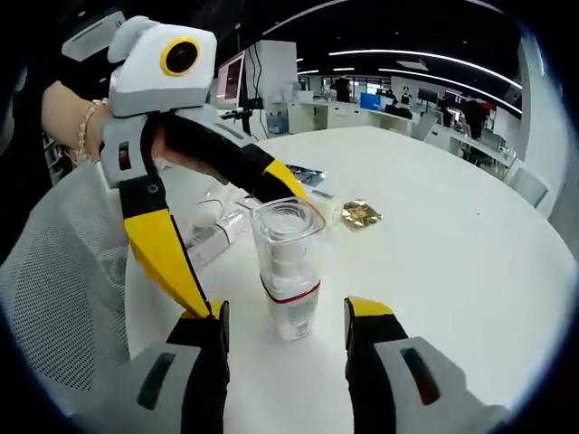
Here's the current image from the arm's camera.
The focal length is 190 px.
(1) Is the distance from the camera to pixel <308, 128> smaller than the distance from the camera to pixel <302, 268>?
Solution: No
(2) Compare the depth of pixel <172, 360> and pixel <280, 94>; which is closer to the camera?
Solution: The nearer one is pixel <172, 360>.
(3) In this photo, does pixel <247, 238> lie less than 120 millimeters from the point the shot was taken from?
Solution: No
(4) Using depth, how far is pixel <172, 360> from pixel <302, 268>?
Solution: Somewhere around 70 millimeters.
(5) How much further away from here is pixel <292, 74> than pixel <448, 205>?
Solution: 3400 millimeters farther.
